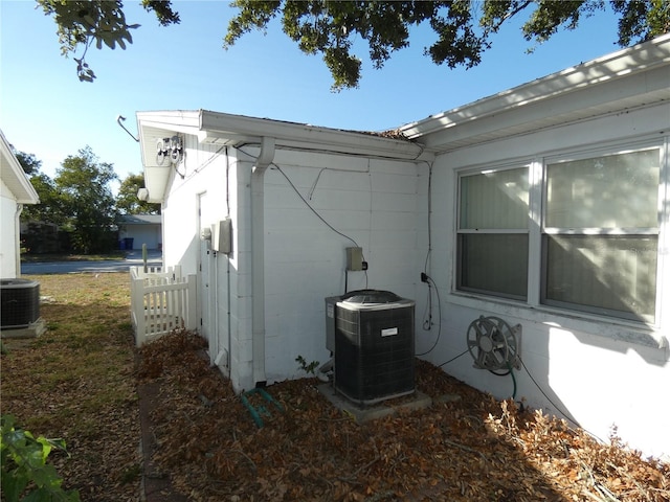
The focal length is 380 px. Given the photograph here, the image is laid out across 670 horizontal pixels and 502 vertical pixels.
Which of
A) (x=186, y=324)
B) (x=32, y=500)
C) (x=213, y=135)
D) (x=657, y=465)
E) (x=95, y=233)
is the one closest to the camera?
(x=32, y=500)

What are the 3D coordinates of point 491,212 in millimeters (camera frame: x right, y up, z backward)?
(1774, 433, -4312)

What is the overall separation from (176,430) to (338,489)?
1.71 meters

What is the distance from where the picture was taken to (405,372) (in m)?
3.89

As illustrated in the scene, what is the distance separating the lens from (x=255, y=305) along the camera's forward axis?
409 cm

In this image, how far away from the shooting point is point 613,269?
329 centimetres

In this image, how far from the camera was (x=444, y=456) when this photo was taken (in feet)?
10.0

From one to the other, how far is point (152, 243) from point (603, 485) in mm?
40768

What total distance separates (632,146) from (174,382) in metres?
5.30

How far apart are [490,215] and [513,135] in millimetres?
891

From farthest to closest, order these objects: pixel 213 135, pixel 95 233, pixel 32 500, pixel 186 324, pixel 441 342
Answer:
pixel 95 233 → pixel 186 324 → pixel 441 342 → pixel 213 135 → pixel 32 500

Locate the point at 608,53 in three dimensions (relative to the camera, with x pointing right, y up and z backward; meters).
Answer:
(1.94, 1.40, -2.70)

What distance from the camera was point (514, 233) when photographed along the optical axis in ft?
13.3

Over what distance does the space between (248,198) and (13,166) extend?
9296 millimetres

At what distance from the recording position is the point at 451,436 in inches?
132

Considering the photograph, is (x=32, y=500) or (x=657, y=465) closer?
(x=32, y=500)

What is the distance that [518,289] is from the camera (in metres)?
4.05

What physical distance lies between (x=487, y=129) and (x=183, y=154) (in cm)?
536

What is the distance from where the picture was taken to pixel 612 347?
10.4 feet

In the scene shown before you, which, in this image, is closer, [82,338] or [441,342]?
[441,342]

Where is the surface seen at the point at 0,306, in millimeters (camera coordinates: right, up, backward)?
(-6020, -1008, -6848)

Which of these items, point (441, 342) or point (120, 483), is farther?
point (441, 342)

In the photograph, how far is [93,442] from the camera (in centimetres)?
349
